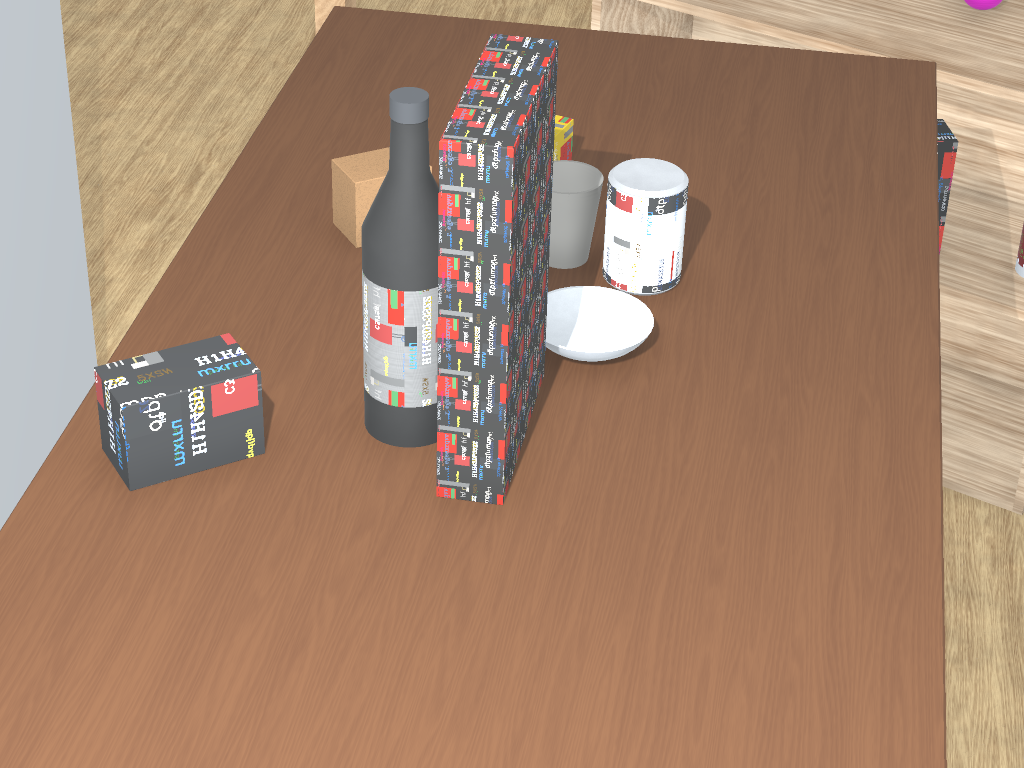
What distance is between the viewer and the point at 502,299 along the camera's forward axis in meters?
1.489

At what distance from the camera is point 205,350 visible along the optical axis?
1.623 m

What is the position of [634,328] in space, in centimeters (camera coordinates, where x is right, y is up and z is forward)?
(11.0, 5.0, 180.3)

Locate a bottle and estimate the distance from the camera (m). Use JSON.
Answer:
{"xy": [402, 284], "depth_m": 1.571}

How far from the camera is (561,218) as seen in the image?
1.874m

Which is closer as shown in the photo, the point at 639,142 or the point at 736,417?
the point at 736,417

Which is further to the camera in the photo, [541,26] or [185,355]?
[541,26]

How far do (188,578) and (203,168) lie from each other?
2.417 m

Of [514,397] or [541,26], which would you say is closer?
[514,397]

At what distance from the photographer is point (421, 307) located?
62.38 inches

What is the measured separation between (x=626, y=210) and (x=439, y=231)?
395 mm

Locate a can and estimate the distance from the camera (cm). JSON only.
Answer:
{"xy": [645, 226], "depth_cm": 182.9}

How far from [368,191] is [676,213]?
11.73 inches

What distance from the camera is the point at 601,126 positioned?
2.172 metres

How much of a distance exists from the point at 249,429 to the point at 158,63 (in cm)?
275.3

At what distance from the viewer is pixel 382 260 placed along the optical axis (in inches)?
61.64

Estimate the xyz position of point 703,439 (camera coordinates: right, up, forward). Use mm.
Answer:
(161, -47, 1678)

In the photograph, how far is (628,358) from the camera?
1.781 meters

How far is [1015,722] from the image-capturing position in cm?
259.5
